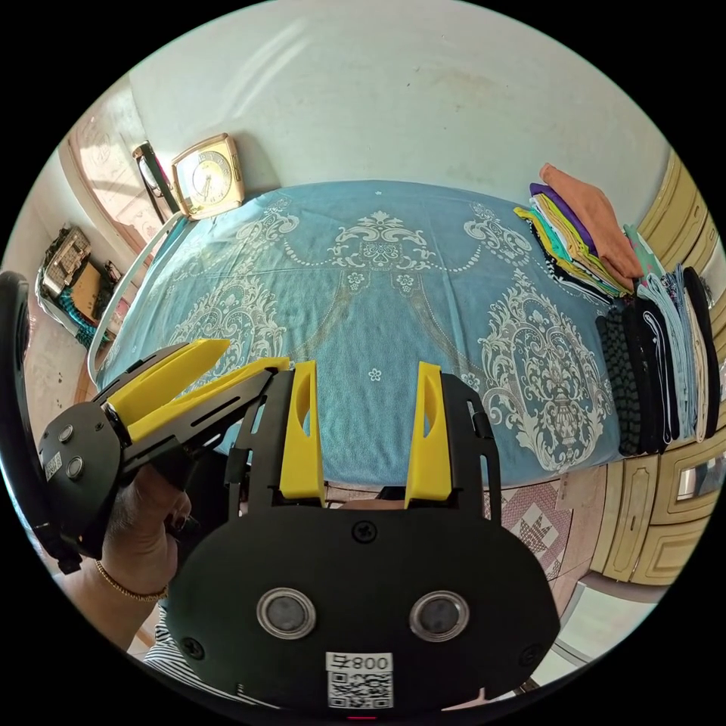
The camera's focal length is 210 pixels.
What's the camera's distance to pixel <247, 225>?
A) 1342 millimeters
B) 713 millimeters
C) 378 millimeters
D) 201 millimeters
B
How far does pixel <223, 221> lie from the point of view of this shot?
A) 759 millimeters
B) 405 millimeters
A
Depth to pixel <471, 337>, please.
A) 468 millimeters
B) 785 millimeters
A
